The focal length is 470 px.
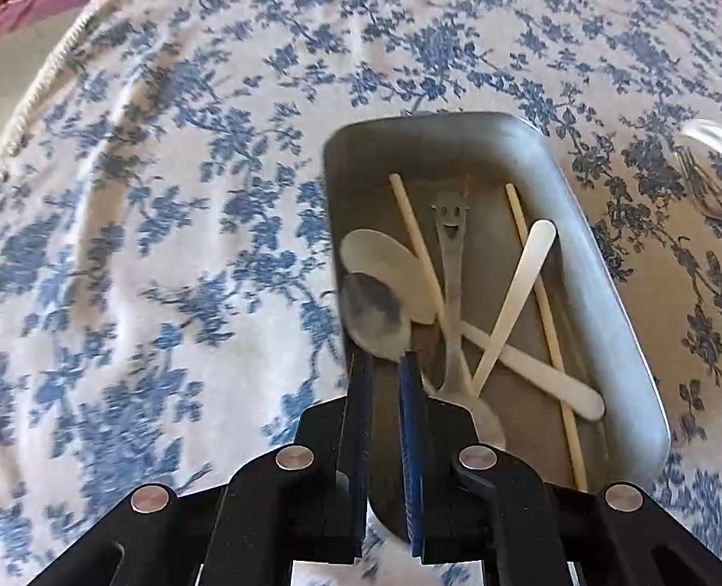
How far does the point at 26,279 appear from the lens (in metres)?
0.266

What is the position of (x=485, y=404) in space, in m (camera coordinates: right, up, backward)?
(0.058, -0.054, -0.214)

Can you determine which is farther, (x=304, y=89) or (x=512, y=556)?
(x=304, y=89)

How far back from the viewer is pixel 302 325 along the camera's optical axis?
24.5 cm

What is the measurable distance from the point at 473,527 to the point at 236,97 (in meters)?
0.354

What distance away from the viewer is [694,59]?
1.246ft

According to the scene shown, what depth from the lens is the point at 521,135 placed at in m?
0.245

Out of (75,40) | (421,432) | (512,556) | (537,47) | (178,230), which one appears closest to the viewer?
(512,556)

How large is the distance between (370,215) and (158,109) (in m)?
0.220

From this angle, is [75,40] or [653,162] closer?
[653,162]

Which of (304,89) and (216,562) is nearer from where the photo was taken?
(216,562)

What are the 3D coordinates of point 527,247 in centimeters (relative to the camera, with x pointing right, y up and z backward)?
(8.8, 2.3, -23.7)

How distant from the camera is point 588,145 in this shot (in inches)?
12.03

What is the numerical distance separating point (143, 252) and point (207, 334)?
0.078m

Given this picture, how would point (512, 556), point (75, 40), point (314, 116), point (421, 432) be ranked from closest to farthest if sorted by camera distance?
1. point (512, 556)
2. point (421, 432)
3. point (314, 116)
4. point (75, 40)

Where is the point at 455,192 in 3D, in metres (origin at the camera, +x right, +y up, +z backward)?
(0.057, 0.061, -0.277)

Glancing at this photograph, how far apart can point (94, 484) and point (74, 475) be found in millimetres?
14

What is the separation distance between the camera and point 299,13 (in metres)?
0.415

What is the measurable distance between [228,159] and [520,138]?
0.195 m

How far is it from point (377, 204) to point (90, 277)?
0.187 meters

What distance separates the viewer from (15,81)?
1.340 ft

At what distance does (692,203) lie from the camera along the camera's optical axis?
0.276 m

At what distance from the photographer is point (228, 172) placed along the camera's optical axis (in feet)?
0.993
